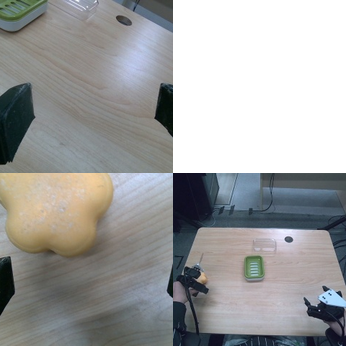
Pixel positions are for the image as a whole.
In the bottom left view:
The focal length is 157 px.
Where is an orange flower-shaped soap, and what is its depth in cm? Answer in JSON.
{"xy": [54, 211], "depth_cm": 7.7}
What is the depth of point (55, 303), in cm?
12.2
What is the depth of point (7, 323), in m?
0.129
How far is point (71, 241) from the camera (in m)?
0.080
